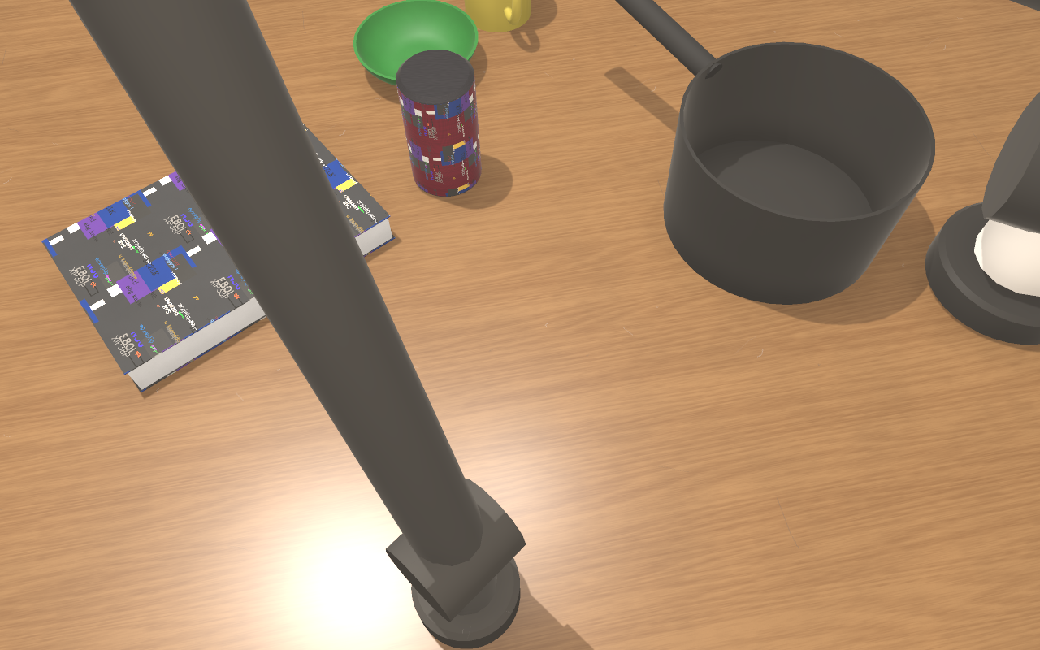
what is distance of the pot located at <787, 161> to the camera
0.768 m or so.
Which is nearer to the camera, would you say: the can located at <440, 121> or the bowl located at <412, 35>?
That's the can.
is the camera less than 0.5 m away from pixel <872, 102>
no
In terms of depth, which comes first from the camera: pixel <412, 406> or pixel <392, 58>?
Pixel <412, 406> is nearer the lens.
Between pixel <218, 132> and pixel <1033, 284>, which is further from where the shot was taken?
Pixel <1033, 284> is further.
